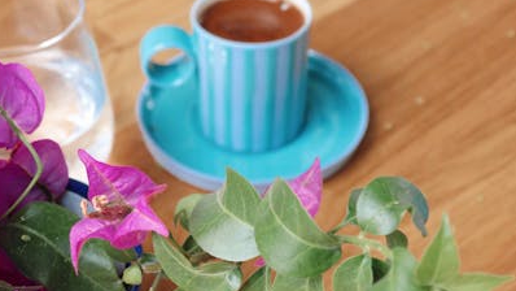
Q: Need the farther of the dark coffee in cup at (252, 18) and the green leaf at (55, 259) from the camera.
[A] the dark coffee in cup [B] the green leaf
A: A
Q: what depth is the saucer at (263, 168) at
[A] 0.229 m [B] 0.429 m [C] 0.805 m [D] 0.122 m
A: C
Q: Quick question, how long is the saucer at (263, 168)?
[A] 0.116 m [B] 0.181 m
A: A
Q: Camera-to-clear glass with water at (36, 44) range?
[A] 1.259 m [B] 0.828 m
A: B
